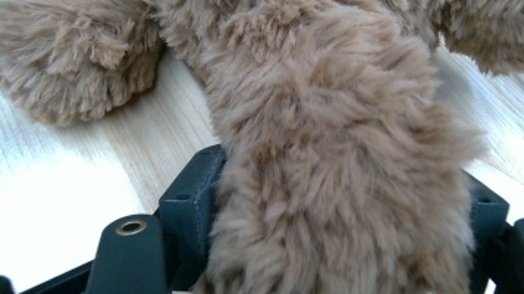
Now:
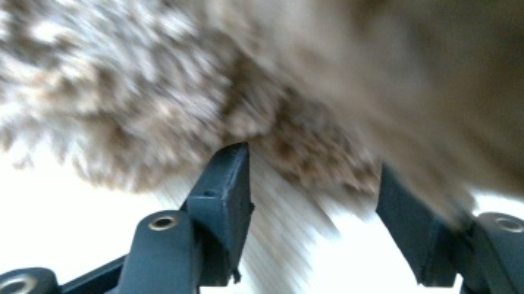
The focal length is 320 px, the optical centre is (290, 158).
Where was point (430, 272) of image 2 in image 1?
moved
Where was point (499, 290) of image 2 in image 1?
on the gripper
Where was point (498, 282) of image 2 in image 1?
on the gripper
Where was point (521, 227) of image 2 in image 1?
on the gripper
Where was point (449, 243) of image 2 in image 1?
on the gripper
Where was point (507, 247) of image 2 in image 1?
on the gripper
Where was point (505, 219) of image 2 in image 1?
on the gripper
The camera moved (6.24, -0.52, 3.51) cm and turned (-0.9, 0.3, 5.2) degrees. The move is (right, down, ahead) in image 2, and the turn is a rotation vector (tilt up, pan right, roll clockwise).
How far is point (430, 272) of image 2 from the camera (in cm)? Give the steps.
Match in image 1: it moved, so can't triangulate
Depth by eye ≈ 7.5 cm
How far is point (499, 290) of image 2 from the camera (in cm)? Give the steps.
Match in image 1: it moves with the camera, so can't triangulate
Depth by eye ≈ 5.7 cm
